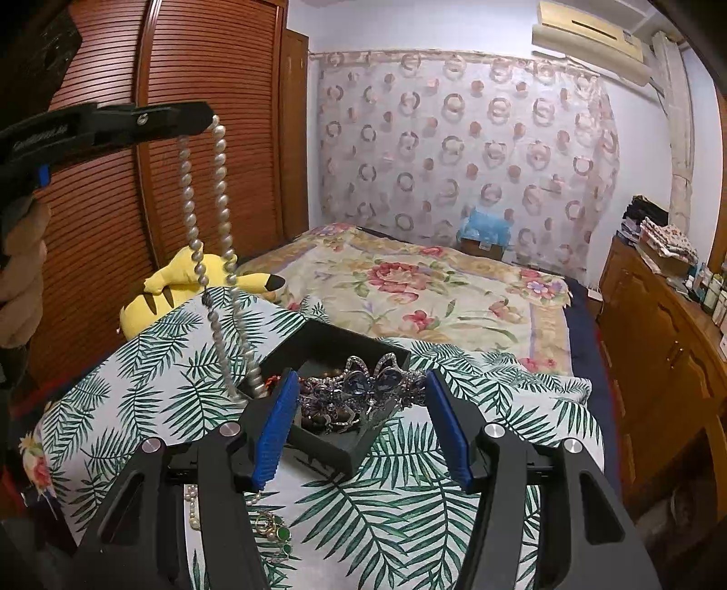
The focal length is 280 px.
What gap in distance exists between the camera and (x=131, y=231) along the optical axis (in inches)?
27.99

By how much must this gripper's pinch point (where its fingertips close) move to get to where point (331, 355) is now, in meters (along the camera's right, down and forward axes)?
(-0.038, 0.021, 0.198)

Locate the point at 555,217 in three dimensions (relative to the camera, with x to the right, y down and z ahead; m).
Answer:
(1.328, -0.614, 1.517)

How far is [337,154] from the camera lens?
203.9cm

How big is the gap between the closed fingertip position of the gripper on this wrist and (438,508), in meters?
0.166

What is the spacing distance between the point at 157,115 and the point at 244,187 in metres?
1.209

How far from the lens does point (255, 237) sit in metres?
1.270

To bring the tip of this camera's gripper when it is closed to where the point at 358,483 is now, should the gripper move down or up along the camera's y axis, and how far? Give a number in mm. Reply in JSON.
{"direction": "down", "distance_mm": 123}

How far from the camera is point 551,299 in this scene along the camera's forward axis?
1021 millimetres

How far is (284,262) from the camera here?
3.765 ft

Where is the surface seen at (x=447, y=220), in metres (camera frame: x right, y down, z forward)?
(0.635, -0.638, 1.939)

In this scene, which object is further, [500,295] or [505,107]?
[505,107]

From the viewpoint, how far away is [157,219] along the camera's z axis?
0.772m

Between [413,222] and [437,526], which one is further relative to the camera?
[413,222]

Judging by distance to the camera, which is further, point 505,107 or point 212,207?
point 505,107

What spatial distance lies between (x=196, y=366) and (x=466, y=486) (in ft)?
1.213

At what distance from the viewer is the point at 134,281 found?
0.778 meters

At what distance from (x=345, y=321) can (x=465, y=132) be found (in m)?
1.612

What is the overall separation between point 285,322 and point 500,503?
393mm

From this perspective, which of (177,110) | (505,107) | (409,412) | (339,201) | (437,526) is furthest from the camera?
(339,201)

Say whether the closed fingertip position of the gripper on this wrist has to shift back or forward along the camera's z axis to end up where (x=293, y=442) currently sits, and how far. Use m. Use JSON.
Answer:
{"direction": "forward", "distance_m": 0.110}

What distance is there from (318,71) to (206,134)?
61.56 inches

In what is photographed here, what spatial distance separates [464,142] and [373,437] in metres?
1.979

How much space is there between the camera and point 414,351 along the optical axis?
0.736 m

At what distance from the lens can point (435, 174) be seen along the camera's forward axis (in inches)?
71.25

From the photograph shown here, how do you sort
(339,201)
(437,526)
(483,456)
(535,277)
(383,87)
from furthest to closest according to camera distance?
1. (339,201)
2. (383,87)
3. (535,277)
4. (437,526)
5. (483,456)

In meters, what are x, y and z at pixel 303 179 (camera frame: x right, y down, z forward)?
(-0.505, -1.097, 2.199)
